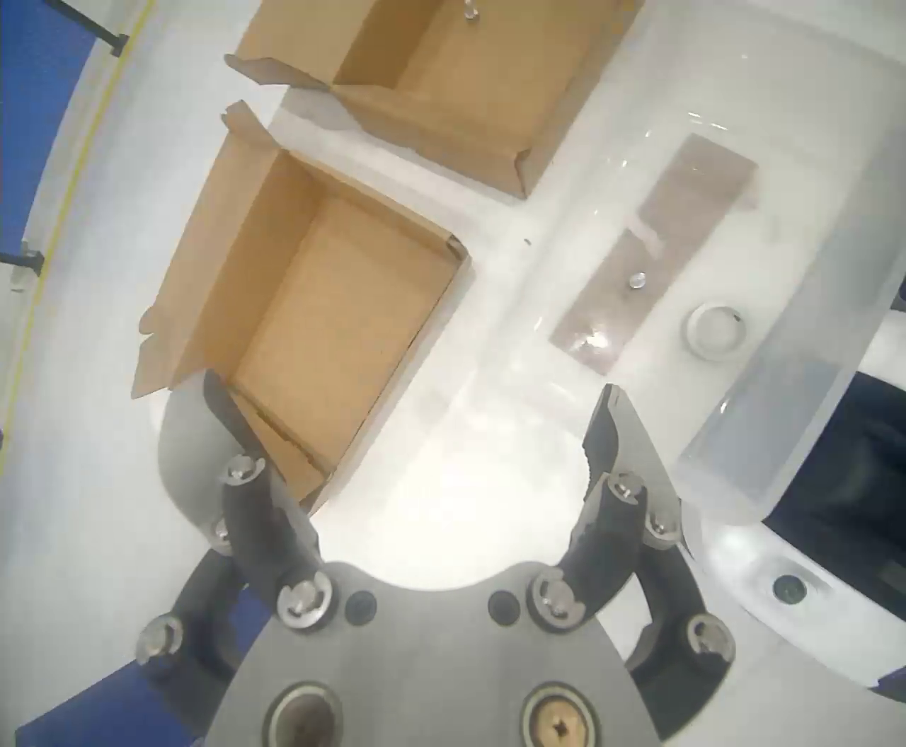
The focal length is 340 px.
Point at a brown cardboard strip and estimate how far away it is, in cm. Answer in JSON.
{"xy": [706, 177], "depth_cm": 27.2}
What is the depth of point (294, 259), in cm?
41.6
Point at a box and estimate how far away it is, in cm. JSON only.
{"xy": [485, 97], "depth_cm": 33.2}
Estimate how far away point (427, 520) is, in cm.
35.8
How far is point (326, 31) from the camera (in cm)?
33.4
